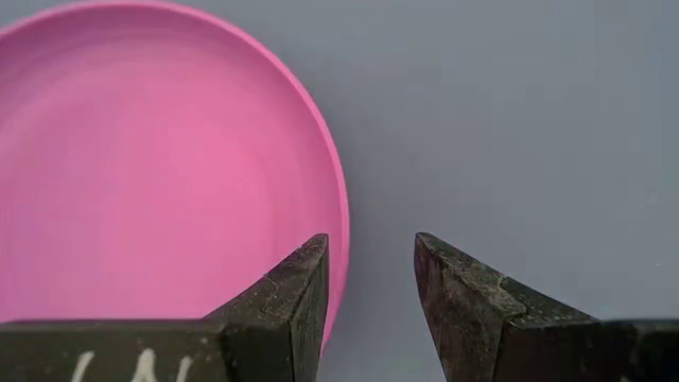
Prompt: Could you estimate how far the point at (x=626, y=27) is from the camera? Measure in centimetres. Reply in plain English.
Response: From the viewpoint of this photo, the point at (x=626, y=27) is 17.1cm away.

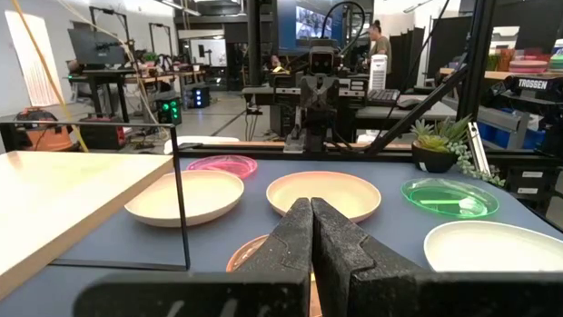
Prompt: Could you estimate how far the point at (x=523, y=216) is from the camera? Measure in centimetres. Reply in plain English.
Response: From the viewpoint of this photo, the point at (x=523, y=216) is 46.6cm away.

